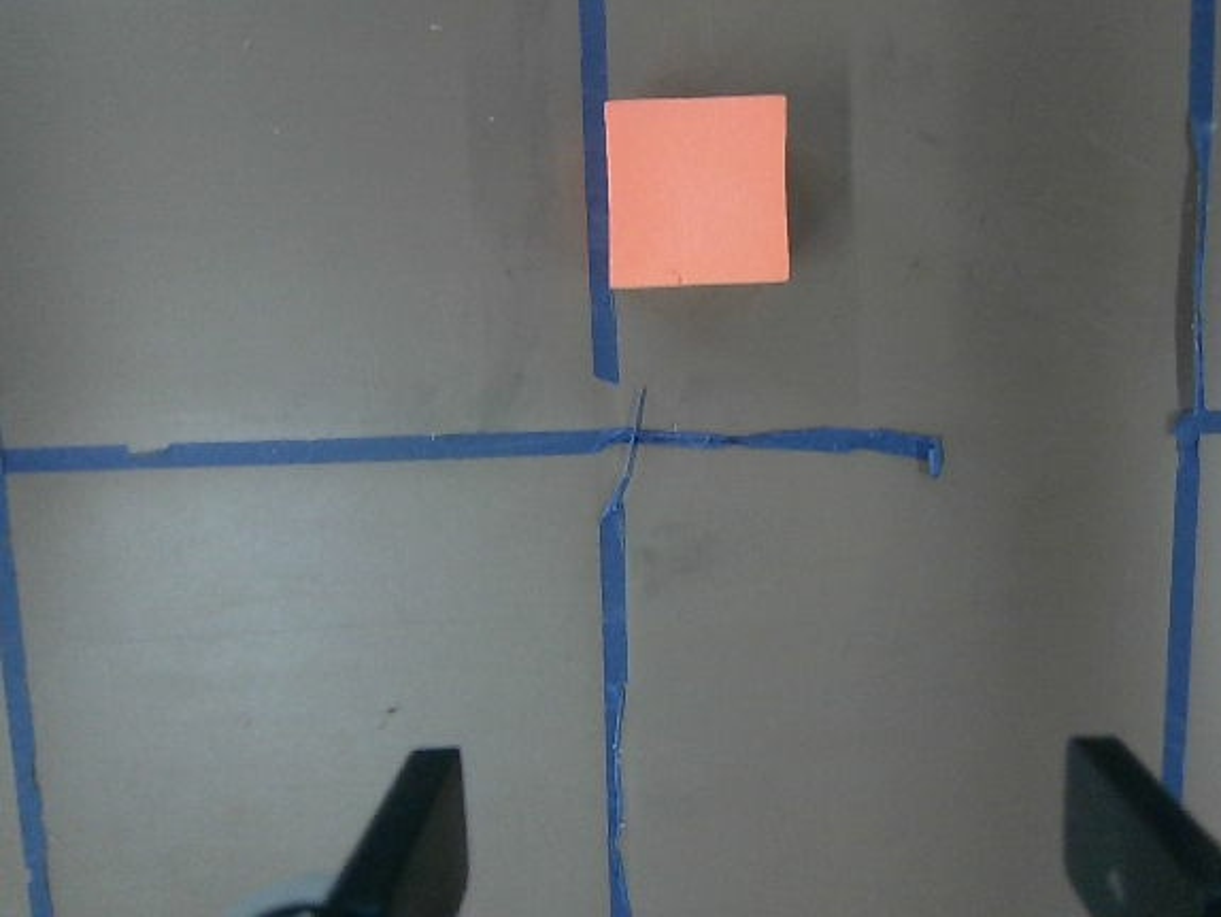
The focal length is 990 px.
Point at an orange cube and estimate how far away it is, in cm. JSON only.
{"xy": [696, 162], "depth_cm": 32.5}
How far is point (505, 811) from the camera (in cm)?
41.8
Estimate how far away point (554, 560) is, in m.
0.403
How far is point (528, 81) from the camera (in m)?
0.377
